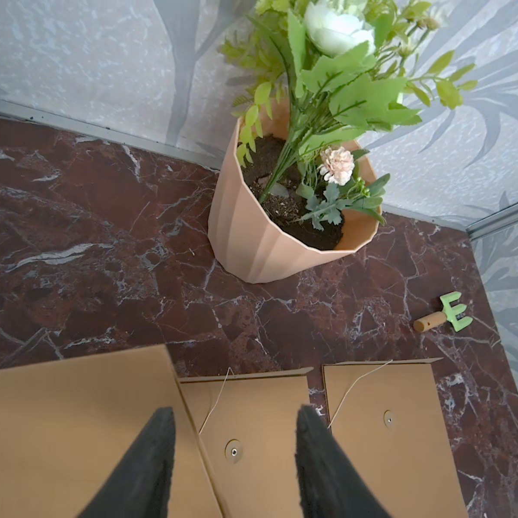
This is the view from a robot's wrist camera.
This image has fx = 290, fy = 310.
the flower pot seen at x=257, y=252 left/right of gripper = Right
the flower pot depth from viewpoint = 343 millimeters
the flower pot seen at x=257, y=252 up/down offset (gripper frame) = 62 millimeters down
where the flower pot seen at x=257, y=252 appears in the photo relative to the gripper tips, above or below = Above
